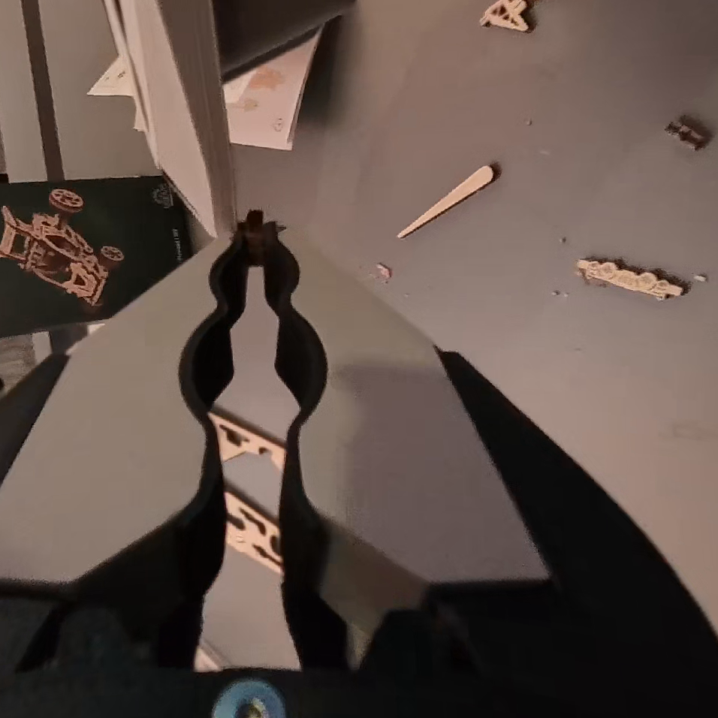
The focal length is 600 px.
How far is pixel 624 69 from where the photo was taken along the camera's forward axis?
0.211 meters

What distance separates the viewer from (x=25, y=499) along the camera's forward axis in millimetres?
68

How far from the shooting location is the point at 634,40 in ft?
0.678

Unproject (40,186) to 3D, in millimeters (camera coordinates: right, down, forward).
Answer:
(-204, -110, 344)

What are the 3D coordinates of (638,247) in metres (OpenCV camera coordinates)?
(0.090, -0.040, 0.221)

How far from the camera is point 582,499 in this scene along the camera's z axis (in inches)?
3.14

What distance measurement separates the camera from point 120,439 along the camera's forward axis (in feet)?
0.251

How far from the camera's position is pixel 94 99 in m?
0.474

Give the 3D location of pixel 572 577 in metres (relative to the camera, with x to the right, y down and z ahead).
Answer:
(0.021, 0.022, 0.071)

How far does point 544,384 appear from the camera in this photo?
25.3 cm

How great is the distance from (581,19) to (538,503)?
19.9cm

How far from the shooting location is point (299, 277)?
0.369ft

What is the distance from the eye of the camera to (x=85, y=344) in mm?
90
